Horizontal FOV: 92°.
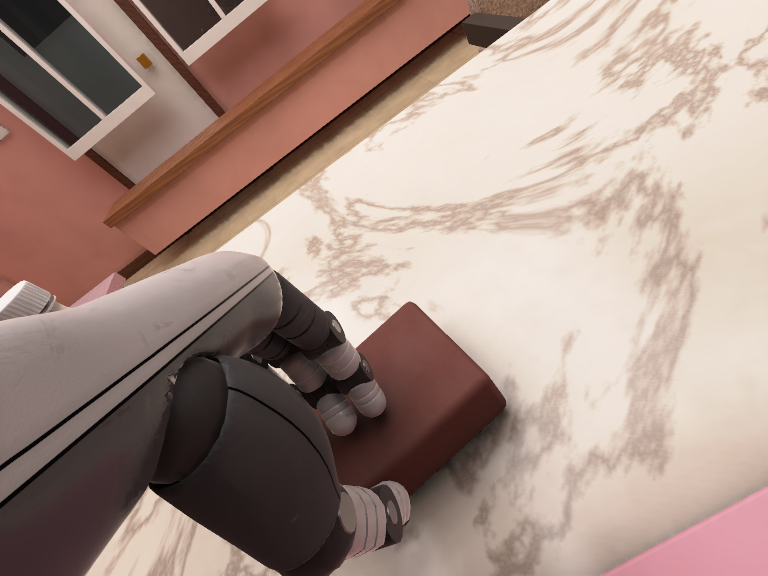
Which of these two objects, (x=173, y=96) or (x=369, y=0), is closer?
(x=369, y=0)

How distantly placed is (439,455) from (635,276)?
0.191 meters

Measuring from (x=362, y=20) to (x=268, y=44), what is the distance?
0.741 m

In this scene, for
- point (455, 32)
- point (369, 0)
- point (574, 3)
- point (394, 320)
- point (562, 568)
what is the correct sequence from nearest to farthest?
point (562, 568), point (394, 320), point (574, 3), point (369, 0), point (455, 32)

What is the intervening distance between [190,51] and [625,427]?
9.644ft

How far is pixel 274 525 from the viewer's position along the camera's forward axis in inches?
4.05

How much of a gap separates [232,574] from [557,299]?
0.335 meters

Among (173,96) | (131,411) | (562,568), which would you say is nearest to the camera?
(131,411)

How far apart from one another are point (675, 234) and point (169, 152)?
3290 millimetres

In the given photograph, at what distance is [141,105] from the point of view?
2.408m

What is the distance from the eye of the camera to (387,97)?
109.20 inches

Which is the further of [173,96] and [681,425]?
[173,96]

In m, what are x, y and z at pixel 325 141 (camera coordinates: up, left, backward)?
(1.131, 0.452, -2.878)

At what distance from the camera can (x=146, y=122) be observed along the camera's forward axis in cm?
266.2

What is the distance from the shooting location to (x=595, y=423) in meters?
0.231

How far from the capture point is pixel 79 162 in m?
2.700

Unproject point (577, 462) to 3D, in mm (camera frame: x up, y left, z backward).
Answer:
(-105, -116, -224)

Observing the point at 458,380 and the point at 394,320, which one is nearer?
the point at 458,380

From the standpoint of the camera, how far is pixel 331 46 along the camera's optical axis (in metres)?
2.364

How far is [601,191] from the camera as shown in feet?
1.088

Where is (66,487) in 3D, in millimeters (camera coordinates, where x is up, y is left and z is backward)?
(-33, 53, -62)

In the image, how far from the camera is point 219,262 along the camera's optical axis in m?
0.138

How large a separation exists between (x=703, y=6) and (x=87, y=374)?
0.620 m
